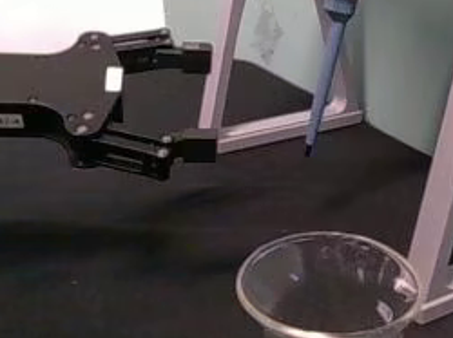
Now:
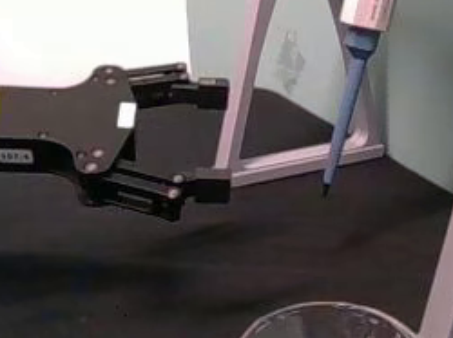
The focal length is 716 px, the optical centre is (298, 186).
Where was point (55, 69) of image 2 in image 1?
[30, 45]
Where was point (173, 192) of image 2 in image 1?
[162, 152]
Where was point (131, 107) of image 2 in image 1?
[118, 72]
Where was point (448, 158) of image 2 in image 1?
[423, 123]
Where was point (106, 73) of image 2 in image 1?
[91, 39]
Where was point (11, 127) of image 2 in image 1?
[1, 92]
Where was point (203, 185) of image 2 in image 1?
[191, 145]
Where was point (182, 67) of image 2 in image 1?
[165, 33]
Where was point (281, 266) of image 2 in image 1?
[266, 227]
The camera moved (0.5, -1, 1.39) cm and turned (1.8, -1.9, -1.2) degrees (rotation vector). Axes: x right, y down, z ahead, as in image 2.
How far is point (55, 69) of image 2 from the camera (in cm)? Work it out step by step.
In image 1: (30, 45)
Lens distortion: small
Corrected for the turn = (30, 45) rotated by (-1.8, 1.9, 1.2) degrees = (61, 65)
Disparity in x = 61 - 55 = 6 px, too small to triangulate
Depth by eye ≈ 104.6 cm
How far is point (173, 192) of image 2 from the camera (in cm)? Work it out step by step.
In image 1: (162, 152)
Lens distortion: small
Corrected for the turn = (162, 152) rotated by (-1.8, 1.9, 1.2) degrees = (187, 172)
Disparity in y = 172 - 192 = -20 px
Pixels from centre = 172 - 186 = -14 px
Depth = (focal length × move down - pixels from centre × move ahead) / disparity = (716 × (-1) - (-14) × 1.39) / (-20) = (-716 - (-19.46)) / (-20) = -696.54 / (-20) = 34.8 cm
